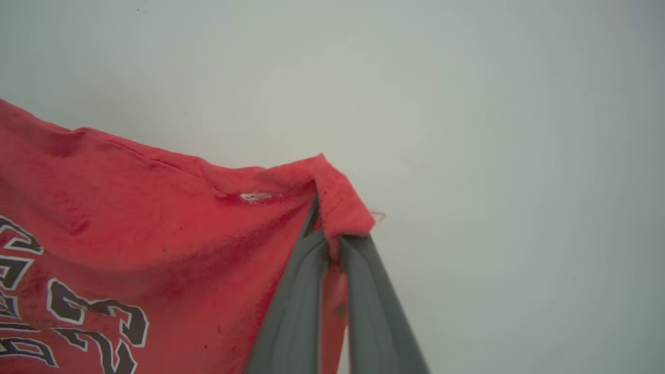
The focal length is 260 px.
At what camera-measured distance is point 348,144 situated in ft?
1.069

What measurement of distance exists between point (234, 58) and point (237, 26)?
3.8 cm

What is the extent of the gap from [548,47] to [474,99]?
95mm

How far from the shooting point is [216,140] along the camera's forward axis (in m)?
0.362

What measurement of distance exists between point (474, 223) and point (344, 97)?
0.231m

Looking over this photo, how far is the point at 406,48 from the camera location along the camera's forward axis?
0.291 m

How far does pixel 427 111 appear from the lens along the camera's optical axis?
30.3 centimetres

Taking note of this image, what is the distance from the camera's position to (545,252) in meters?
0.312

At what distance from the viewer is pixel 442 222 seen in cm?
33.0

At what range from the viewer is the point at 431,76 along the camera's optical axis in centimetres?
29.3

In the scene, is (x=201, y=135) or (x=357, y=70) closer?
(x=357, y=70)

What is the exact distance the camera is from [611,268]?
0.976ft

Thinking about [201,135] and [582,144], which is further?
[201,135]

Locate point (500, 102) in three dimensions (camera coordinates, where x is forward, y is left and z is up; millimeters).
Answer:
(288, -196, 94)

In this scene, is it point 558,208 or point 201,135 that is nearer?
point 558,208

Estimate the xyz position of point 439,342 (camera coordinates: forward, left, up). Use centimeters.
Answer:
(35.4, -15.6, -22.6)

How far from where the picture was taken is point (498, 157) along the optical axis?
0.300 meters

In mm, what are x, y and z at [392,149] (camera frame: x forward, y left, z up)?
(320, -78, 43)

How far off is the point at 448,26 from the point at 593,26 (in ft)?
0.518

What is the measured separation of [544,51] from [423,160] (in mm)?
176

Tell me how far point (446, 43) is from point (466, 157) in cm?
13.4
